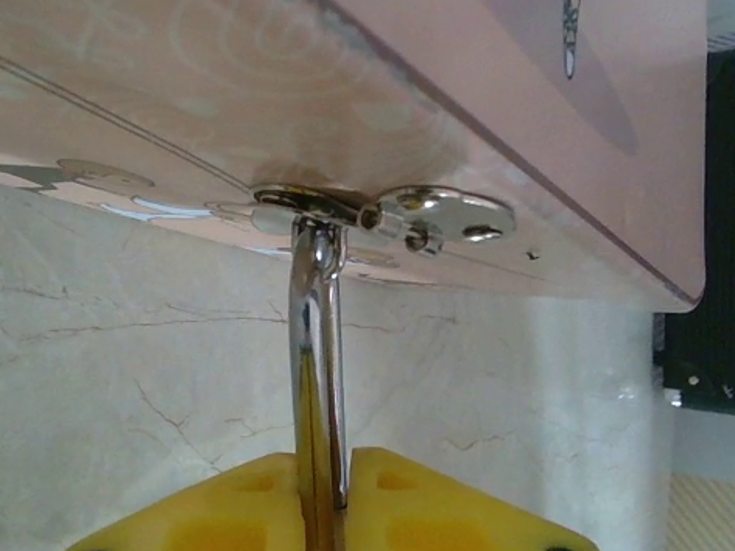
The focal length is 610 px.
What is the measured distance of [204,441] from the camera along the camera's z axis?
0.458 feet

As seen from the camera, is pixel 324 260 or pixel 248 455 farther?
pixel 248 455

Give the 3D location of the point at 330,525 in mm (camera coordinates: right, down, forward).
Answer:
(-5, 31, 76)

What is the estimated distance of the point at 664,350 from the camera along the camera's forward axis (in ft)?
1.734

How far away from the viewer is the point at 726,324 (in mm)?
505

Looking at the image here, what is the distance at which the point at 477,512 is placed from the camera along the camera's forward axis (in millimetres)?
72

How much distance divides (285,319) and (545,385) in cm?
20.2

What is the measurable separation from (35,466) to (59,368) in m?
0.018

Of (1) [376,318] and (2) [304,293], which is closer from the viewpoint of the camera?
(2) [304,293]

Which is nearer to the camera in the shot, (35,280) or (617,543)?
(35,280)

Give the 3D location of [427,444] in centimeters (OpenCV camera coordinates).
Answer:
(2.1, 6.0, 22.4)

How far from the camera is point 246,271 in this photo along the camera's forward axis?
14.9cm

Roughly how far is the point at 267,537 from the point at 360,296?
123 mm

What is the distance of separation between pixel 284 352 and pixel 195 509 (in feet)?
0.295

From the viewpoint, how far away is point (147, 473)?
0.127m

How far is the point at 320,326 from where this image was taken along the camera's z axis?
72 millimetres

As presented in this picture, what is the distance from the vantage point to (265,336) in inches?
6.11
